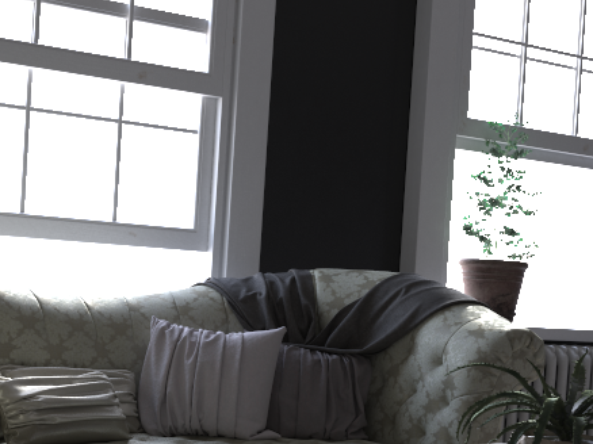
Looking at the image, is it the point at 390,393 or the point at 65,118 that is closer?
the point at 390,393

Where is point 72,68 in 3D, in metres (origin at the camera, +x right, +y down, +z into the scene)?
(-0.96, -0.66, 5.24)

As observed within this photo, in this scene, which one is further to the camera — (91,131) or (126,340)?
(91,131)

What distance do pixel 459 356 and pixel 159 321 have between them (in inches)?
46.5

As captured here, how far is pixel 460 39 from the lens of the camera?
6.40m

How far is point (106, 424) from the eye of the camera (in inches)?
164

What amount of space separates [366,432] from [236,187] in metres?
1.39

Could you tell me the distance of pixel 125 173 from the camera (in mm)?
5450

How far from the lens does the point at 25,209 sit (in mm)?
5186

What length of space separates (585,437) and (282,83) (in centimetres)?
361

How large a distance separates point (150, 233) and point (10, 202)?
2.16 feet

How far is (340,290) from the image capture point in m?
5.06

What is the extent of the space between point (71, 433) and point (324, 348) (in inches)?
47.7

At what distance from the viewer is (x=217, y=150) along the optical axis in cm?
563

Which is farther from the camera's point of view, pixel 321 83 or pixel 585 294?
pixel 585 294

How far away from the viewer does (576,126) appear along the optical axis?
6.88m

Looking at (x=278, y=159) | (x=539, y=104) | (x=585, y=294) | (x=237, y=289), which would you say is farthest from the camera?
(x=585, y=294)

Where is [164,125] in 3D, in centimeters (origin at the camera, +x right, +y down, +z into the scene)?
(-60, -44, 556)

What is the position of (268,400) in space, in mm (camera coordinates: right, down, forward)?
(-107, 689, 4608)

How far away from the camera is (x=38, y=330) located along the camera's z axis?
4526mm

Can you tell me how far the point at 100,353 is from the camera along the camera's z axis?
15.2 feet

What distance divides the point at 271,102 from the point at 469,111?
3.89 feet

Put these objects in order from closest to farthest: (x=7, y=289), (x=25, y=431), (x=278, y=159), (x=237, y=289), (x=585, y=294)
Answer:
(x=25, y=431) → (x=7, y=289) → (x=237, y=289) → (x=278, y=159) → (x=585, y=294)
